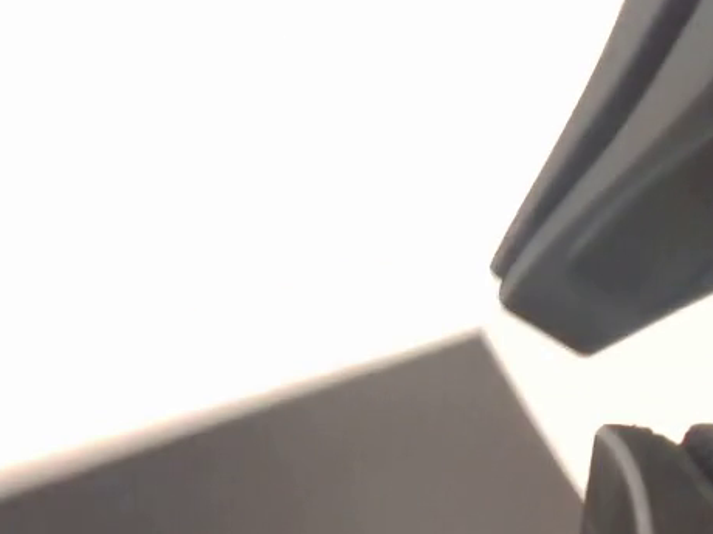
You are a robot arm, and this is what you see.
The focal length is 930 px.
Operator: Say the depth of point column 420, row 53.
[a] 94.1 centimeters
[b] 142.9 centimeters
[c] 40.9 centimeters
[d] 62.0 centimeters
Robot: [c] 40.9 centimeters
Operator: Which sits closer to the camera, point column 349, row 465 or point column 115, row 130, in this frame?
[a] point column 115, row 130
[b] point column 349, row 465
Robot: [b] point column 349, row 465
Operator: At what distance from the camera does point column 140, row 257 appear?
[a] 112.8 centimeters
[b] 218.2 centimeters
[c] 30.2 centimeters
[d] 58.3 centimeters
Robot: [c] 30.2 centimeters
